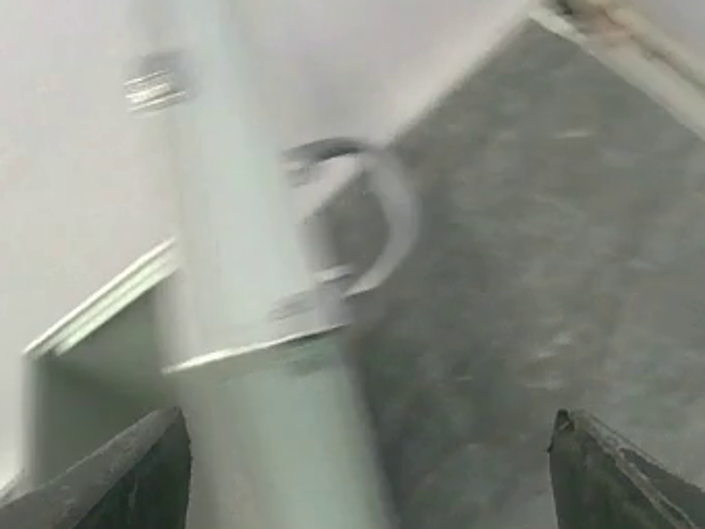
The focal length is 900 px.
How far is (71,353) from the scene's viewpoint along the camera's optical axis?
21.43 inches

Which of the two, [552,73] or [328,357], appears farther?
[552,73]

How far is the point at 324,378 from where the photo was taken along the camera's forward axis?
0.240 m

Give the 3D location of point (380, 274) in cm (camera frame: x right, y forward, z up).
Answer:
(1.9, 57.7, -0.7)

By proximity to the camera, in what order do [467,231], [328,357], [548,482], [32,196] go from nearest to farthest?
[328,357], [548,482], [467,231], [32,196]

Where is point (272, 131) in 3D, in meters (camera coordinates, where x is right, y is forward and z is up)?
(-0.025, 0.291, 0.042)

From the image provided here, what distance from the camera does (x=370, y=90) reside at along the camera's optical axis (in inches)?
25.23

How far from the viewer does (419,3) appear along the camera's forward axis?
615 mm

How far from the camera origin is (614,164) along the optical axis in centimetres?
51.0

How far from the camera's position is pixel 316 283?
0.242m

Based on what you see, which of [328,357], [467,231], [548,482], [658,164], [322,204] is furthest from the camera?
[322,204]

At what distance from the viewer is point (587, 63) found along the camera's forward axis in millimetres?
566

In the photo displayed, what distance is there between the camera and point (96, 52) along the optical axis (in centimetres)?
56.8

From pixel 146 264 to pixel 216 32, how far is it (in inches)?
8.54

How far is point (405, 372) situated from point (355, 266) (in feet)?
0.324

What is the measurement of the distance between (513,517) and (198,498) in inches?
8.92

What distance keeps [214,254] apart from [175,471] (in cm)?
12.4

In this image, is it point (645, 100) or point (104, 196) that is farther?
point (104, 196)

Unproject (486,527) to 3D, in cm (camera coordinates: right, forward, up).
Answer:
(6.7, 43.9, -13.2)

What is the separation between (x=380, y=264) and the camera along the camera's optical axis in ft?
1.910

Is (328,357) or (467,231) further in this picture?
(467,231)

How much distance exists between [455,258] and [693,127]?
0.504 feet

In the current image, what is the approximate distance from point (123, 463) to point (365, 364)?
0.435 m
